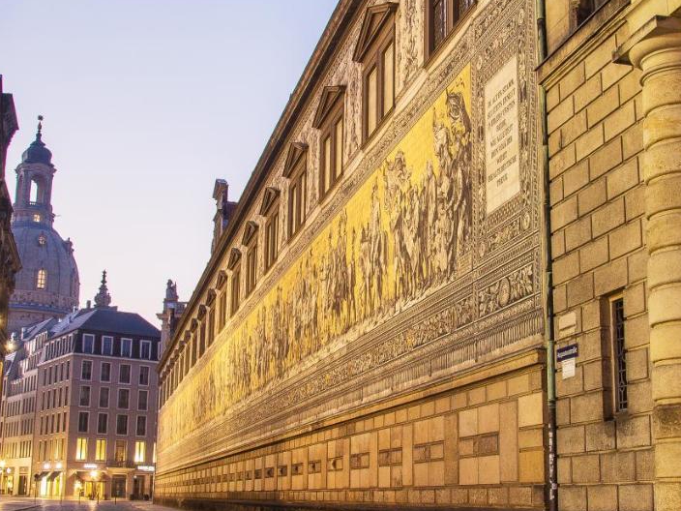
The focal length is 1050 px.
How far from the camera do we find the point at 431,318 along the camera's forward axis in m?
16.9

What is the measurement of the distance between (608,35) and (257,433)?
24.8m

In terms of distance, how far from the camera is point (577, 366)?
11.6 meters

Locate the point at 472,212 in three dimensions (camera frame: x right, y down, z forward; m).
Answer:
(1.95, -0.64, 15.39)

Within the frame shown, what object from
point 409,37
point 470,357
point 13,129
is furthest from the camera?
point 13,129

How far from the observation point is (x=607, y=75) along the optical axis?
37.1 ft

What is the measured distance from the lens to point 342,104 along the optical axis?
25.0 metres

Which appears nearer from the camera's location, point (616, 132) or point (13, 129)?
point (616, 132)

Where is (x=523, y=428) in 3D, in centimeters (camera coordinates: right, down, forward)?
(230, 216, 1304)

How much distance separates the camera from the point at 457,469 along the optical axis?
1535 centimetres

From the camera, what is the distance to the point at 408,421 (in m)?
17.8

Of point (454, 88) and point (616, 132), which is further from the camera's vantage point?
point (454, 88)

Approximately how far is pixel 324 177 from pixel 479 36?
11.2m

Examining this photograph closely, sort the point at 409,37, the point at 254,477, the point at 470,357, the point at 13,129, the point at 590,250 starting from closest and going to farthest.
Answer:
the point at 590,250 < the point at 470,357 < the point at 409,37 < the point at 254,477 < the point at 13,129

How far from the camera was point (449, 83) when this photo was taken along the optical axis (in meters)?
16.9

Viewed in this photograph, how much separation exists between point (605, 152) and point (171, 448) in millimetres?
58918

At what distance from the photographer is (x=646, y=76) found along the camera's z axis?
9860mm

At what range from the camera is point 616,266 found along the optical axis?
35.5 feet

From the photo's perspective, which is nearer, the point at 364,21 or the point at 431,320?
the point at 431,320

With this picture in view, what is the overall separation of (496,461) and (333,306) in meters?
10.7

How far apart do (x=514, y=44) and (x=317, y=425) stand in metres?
13.2

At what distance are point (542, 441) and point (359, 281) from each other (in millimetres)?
9706

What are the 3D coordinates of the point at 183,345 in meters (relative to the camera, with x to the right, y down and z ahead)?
(-9.71, 5.60, 65.21)
